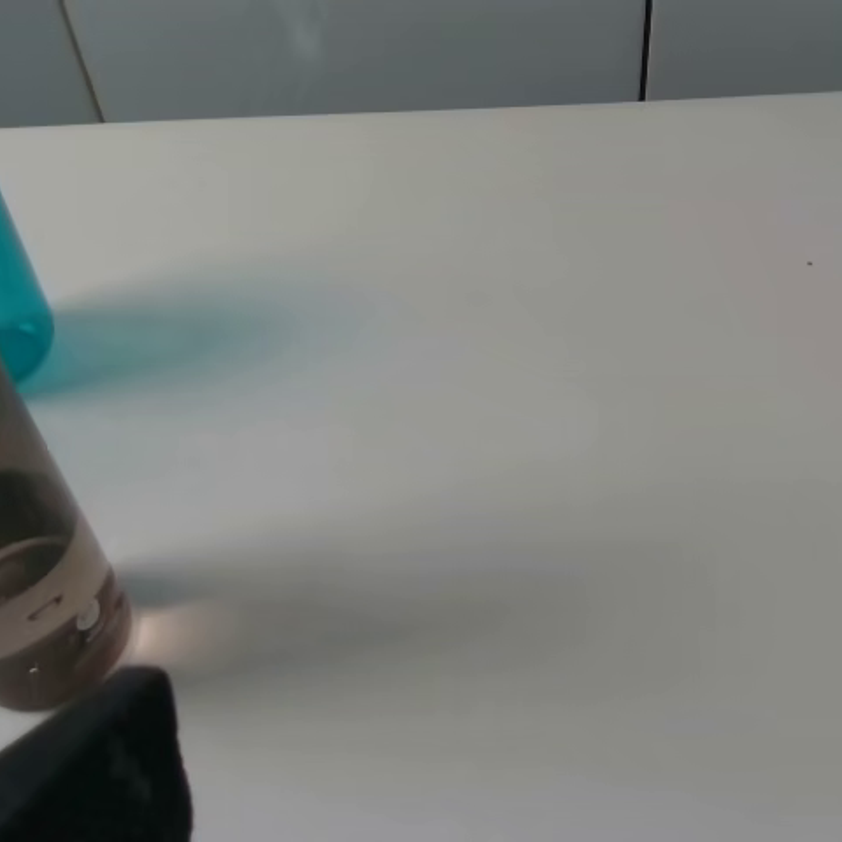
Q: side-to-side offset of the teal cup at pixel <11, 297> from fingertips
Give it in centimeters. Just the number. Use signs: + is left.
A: 23.5
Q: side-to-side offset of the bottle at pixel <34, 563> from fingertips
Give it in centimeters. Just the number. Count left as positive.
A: 16.0
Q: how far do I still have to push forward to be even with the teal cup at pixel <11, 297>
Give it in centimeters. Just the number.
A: 37.6
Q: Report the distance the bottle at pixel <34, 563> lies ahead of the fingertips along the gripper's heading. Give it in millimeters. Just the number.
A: 201
